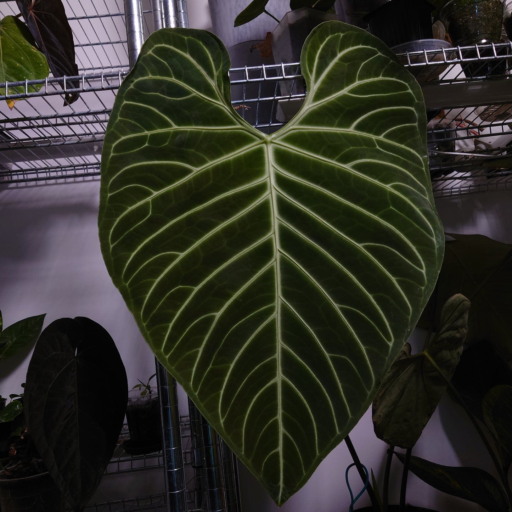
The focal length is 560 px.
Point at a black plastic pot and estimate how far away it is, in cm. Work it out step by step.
Pixel: (143, 425)
Edge pixels: (141, 454), (145, 395)
Span in the image = √((145 - 141)² + (454 - 395)²) = 59 px
True span ≈ 9.4 cm
Depth = focal length × true span / span in the image = 560 × 9.4 / 59 = 89.2 cm
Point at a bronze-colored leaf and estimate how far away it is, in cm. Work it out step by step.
Pixel: (419, 380)
Edge pixels: (384, 440), (467, 299)
Span in the image = √((467 - 384)² + (440 - 299)²) = 164 px
True span ≈ 22.1 cm
Depth = focal length × true span / span in the image = 560 × 22.1 / 164 = 75.5 cm
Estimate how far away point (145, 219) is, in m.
0.555
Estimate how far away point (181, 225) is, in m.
0.559
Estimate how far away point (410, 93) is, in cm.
58.7
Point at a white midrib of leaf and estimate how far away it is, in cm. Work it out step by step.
Pixel: (278, 298)
Edge pixels: (270, 140), (280, 495)
Span in the image = √((280 - 270)² + (495 - 140)²) = 355 px
True span ≈ 36.2 cm
Depth = focal length × true span / span in the image = 560 × 36.2 / 355 = 57.1 cm
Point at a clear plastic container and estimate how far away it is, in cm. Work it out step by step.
Pixel: (421, 58)
Edge pixels: (391, 48), (450, 58)
Span in the image = √((450 - 391)² + (58 - 48)²) = 60 px
True span ≈ 8.4 cm
Depth = focal length × true span / span in the image = 560 × 8.4 / 60 = 78.4 cm
